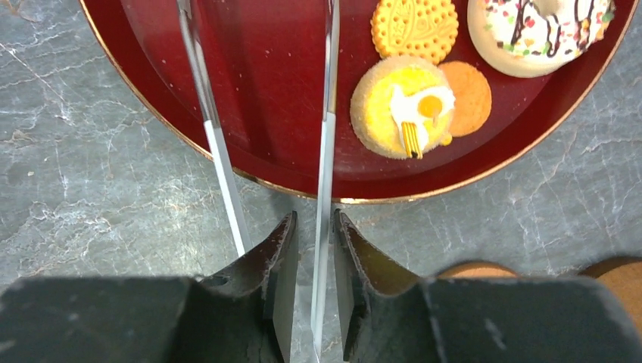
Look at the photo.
After rotating the image 180 degrees, is the sprinkled doughnut on the left or right of the yellow biscuit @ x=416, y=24? Return JSON.
Answer: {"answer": "left"}
A cursor meant for the sprinkled doughnut was placed on the yellow biscuit by mistake. Which direction, as seen in this photo, corrects it: left or right? Return JSON.
Answer: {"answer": "right"}
